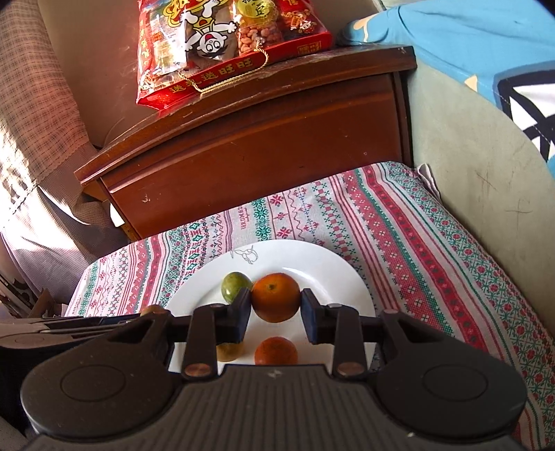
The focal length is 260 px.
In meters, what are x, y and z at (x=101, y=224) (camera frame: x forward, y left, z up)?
(0.506, 0.402, 0.021)

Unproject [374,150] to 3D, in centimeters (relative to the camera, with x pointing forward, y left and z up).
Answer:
(31.1, -13.2, 11.0)

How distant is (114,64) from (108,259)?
59.7 cm

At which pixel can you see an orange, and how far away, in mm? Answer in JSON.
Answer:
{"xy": [276, 301], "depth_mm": 134}

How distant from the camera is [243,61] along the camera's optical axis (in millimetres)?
396

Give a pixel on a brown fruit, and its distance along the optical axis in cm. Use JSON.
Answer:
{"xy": [231, 350], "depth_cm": 18.4}

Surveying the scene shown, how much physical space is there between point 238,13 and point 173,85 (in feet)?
0.623

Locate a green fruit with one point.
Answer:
(234,284)

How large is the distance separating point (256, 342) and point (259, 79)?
25.7 centimetres

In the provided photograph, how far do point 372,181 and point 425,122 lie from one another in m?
0.105

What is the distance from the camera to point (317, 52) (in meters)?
0.396

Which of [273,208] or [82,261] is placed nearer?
[273,208]

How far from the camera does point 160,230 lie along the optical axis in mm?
387

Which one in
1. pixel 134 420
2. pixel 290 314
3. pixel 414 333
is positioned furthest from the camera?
pixel 290 314

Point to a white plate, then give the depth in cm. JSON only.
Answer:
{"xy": [312, 257], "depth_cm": 24.1}

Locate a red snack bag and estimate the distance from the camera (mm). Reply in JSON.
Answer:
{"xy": [222, 49], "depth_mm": 372}

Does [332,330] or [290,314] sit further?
[290,314]

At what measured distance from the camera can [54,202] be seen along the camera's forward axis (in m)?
0.412

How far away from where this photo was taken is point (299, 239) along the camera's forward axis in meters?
0.285

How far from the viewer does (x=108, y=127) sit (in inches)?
25.52

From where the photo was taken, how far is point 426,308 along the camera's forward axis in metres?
0.171

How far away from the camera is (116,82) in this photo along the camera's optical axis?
0.566 metres
